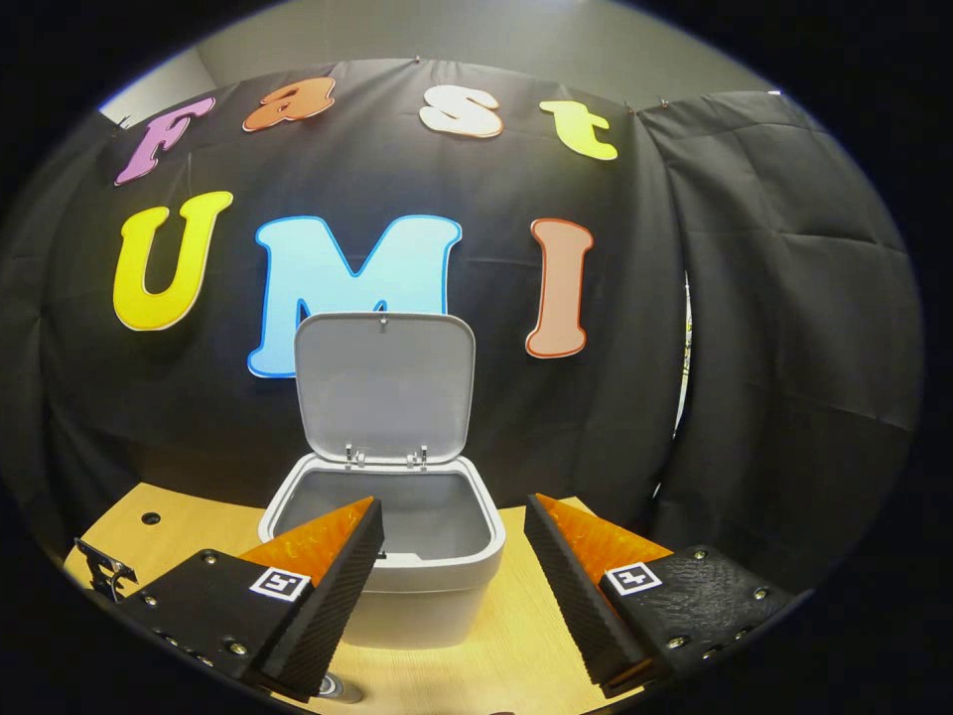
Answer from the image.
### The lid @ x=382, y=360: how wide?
199 millimeters

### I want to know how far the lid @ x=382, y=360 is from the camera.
337 millimeters

